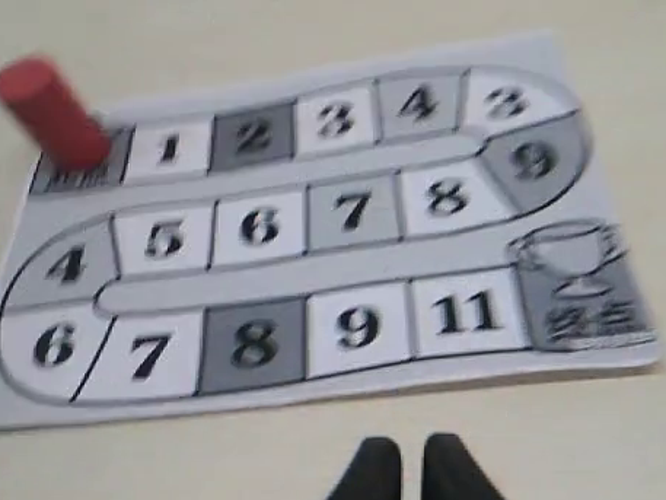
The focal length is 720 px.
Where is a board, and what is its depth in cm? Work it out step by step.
Pixel: (318, 235)
Endpoints: (4, 262), (608, 198)
Apparent size = sqrt((608 - 4)^2 + (262 - 198)^2) = 607 px
Real size ≈ 29.5 cm
Depth = focal length * real size / apparent size = 720 * 29.5 / 607 = 35.0 cm
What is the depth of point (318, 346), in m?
0.304
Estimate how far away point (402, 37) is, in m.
0.421
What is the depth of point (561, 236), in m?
0.318
